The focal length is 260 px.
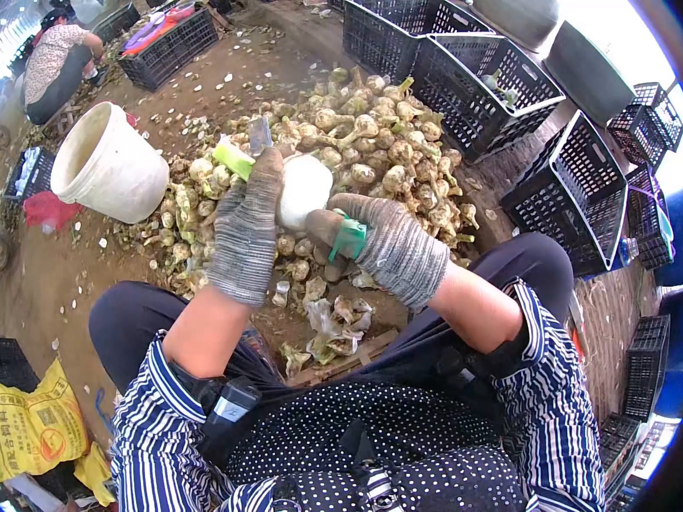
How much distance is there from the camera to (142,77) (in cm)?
70.9

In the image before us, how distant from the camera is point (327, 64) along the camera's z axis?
793 millimetres

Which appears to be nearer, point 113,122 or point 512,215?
point 113,122

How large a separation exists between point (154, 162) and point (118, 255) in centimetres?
33.0

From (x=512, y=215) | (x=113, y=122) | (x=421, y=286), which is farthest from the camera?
(x=512, y=215)

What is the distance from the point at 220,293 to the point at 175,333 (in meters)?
0.056

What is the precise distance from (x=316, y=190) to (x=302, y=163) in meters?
0.026

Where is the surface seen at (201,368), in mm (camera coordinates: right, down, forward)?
(-114, 95, 182)

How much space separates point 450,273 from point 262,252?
152 millimetres

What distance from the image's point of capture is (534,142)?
687 millimetres

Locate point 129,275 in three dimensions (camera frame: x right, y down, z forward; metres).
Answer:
(-0.647, 0.061, 0.612)

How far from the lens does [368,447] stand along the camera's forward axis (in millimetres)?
203

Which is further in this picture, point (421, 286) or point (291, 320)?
point (291, 320)

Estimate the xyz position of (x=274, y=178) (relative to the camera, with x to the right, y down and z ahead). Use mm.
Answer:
(-51, -60, 193)

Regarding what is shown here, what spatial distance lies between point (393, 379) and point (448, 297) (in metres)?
0.159

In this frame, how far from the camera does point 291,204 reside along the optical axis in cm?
21.0

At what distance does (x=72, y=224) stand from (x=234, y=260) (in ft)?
3.616

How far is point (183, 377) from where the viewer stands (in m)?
0.174

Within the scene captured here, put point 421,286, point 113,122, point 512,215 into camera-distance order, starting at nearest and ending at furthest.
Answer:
point 421,286 → point 113,122 → point 512,215

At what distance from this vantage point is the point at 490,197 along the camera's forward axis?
0.619 m

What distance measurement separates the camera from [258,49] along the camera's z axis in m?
0.837

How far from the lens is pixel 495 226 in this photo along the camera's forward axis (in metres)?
0.606

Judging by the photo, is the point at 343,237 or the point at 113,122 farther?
the point at 113,122
